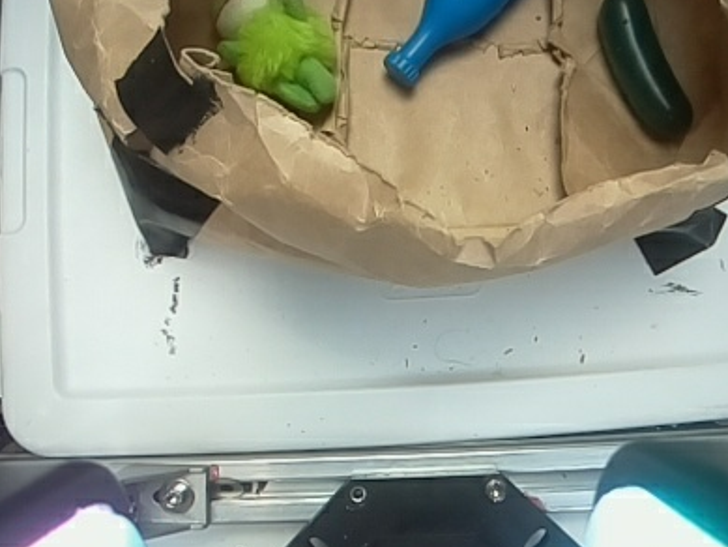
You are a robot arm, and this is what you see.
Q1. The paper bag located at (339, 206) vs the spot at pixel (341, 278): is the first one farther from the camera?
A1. nope

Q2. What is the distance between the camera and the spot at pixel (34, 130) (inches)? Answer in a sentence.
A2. In this image, the depth of the spot at pixel (34, 130) is roughly 11.5 in.

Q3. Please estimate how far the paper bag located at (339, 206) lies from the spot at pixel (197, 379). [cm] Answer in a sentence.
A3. The Euclidean distance from the paper bag located at (339, 206) to the spot at pixel (197, 379) measures 15.0 cm.

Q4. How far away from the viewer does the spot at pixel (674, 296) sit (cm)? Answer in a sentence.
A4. The spot at pixel (674, 296) is at a depth of 28.5 cm.

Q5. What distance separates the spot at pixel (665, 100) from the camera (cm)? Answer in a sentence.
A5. The estimated depth of the spot at pixel (665, 100) from the camera is 27.7 cm.

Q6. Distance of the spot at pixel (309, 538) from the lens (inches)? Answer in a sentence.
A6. Relative to the camera, the spot at pixel (309, 538) sits at a depth of 10.4 in.

